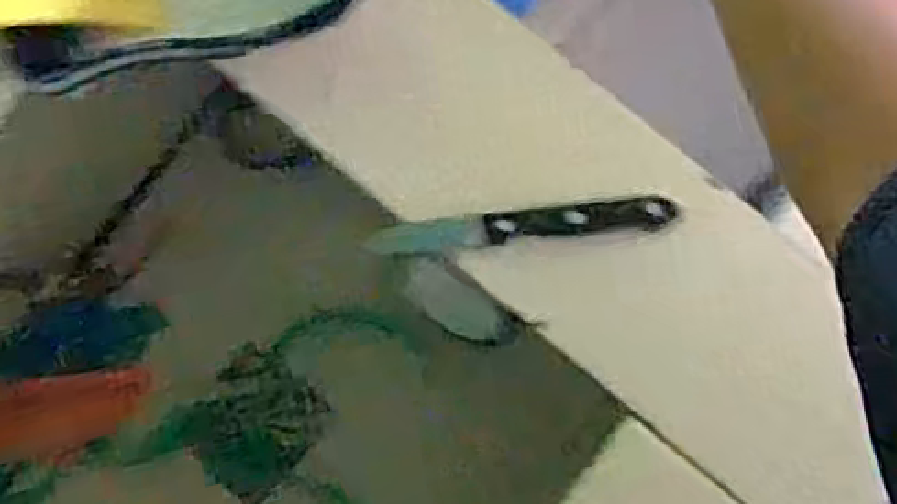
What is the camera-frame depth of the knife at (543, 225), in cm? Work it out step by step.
Edges: (370, 244), (678, 209)
Real size across the view ≈ 17.8 cm
Size in the image = √((678 - 370)² + (244 - 209)²) = 310 px
Focal length ≈ 1080 px
Depth = focal length × real size / size in the image = 1080 × 17.8 / 310 = 62.0 cm
